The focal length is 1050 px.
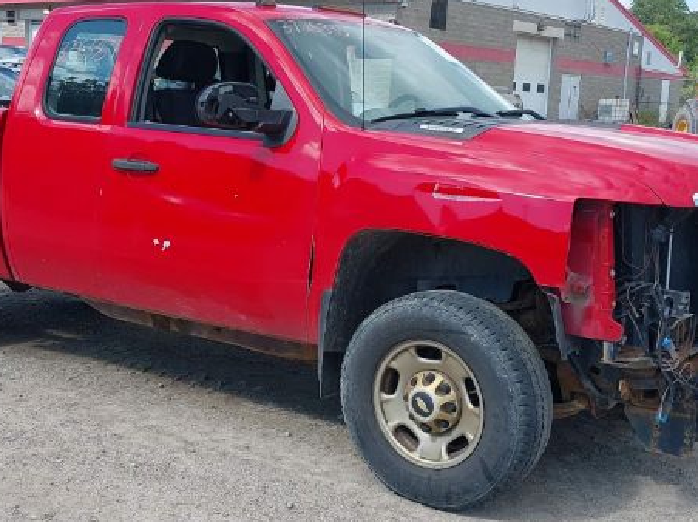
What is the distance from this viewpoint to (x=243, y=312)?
4879 mm

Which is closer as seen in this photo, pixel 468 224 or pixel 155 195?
pixel 468 224

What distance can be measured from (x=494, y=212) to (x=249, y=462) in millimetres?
1672

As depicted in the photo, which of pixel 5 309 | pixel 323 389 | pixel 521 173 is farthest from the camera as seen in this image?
pixel 5 309

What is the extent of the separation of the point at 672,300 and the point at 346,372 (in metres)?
1.35

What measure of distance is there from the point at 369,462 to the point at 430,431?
1.05 ft

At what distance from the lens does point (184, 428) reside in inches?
204

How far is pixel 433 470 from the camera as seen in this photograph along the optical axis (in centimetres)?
432

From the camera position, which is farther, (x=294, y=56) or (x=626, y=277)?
(x=294, y=56)

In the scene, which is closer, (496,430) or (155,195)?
(496,430)

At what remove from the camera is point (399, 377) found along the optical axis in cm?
446

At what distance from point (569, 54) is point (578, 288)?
35.7m

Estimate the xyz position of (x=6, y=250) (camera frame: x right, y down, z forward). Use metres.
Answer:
(-1.89, -0.06, 5.72)

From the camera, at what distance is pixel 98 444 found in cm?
492

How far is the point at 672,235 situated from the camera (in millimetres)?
4214

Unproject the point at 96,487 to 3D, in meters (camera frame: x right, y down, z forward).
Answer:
(-1.07, 0.96, 4.42)

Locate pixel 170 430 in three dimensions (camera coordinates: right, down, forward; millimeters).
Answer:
(-881, 834, 5153)

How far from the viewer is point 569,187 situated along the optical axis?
395 cm

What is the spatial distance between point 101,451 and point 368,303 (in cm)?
141

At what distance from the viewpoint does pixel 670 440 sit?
4.33 metres

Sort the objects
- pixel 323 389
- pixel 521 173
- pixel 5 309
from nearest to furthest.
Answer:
pixel 521 173 → pixel 323 389 → pixel 5 309

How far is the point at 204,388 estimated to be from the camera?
5.87 metres

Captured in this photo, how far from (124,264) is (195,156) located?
726 mm
